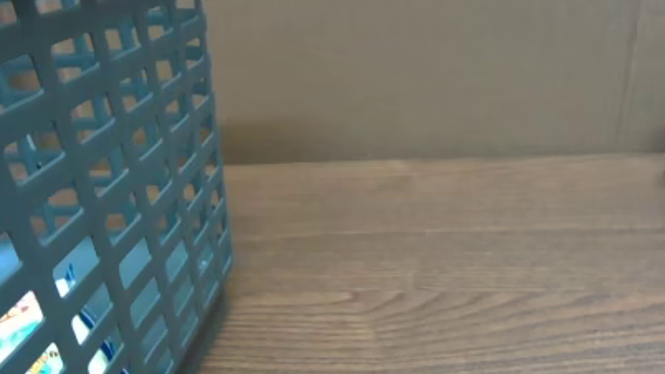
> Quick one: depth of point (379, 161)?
63.2cm
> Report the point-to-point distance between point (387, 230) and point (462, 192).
10.2cm
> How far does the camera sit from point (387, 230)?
48.5cm
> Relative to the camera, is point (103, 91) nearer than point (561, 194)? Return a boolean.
true
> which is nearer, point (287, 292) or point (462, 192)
point (287, 292)
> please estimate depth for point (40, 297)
18.7cm
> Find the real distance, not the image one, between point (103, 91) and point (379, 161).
43.4cm
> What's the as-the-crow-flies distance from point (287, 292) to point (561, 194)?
28.3cm
